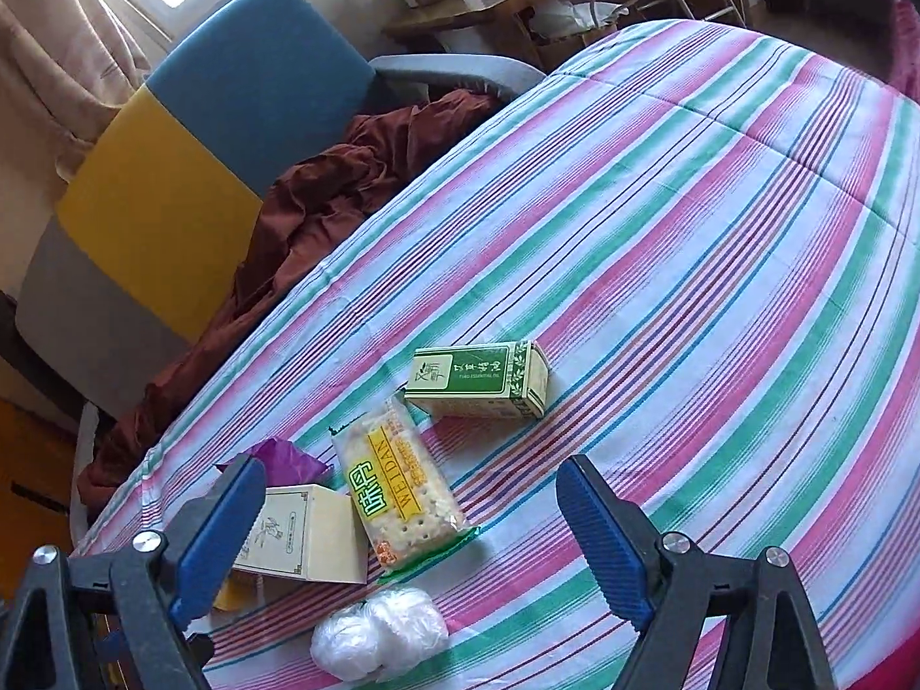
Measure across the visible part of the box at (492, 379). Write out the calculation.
Actual size ≈ 7.4 cm
Opposite edges: (408, 379), (547, 379)
Size in the image = 547 - 408 = 139 px
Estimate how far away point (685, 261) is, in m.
0.19
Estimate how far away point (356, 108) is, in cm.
73.8
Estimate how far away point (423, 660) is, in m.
0.15
